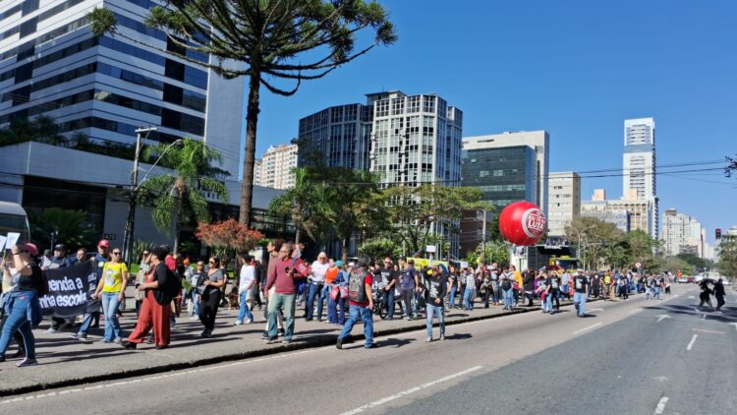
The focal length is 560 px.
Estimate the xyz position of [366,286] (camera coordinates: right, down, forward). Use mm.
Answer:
(-48, 1560, 11000)

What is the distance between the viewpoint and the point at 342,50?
24984 millimetres

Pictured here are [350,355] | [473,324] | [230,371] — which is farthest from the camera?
[473,324]

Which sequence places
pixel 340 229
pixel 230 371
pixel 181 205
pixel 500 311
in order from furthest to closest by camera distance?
pixel 340 229, pixel 181 205, pixel 500 311, pixel 230 371

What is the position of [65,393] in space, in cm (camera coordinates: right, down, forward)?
(-383, 235, 705)

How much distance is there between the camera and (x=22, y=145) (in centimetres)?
4209

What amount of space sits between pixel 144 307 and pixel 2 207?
2057 centimetres

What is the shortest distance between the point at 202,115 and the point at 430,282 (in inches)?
2253

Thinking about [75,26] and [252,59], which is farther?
[75,26]

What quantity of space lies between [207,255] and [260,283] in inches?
1514

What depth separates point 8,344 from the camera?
8359 millimetres

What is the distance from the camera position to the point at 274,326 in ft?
35.9

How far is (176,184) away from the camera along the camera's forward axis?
3547 centimetres

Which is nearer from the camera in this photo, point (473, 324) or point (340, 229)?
point (473, 324)

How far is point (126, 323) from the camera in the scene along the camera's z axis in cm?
1350

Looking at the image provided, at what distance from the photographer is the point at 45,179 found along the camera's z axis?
142ft

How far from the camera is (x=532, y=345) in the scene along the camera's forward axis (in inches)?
493

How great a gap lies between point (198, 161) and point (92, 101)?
28.3 meters

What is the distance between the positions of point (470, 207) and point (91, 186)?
31.2 meters

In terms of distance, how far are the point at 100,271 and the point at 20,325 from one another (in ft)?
15.6

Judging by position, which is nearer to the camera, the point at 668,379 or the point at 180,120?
the point at 668,379

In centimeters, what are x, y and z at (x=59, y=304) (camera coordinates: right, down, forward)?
(-617, 193, 1113)

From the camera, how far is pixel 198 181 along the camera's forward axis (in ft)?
121
